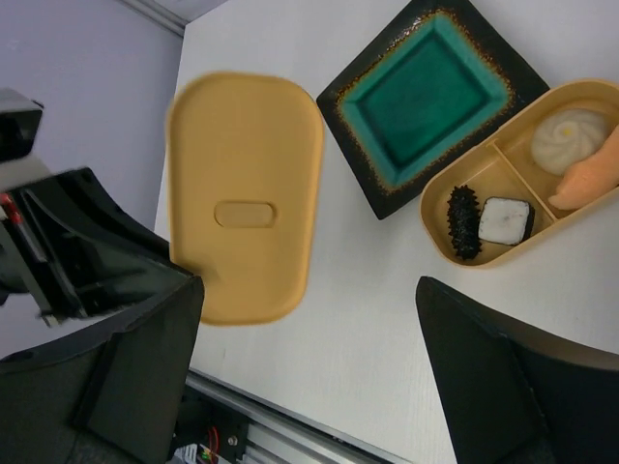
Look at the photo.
The horizontal direction the lid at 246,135 must move in the image to reach the plate at 437,82 is right.
Pushing the lid to the plate at 437,82 moves it, in depth from the camera, farther
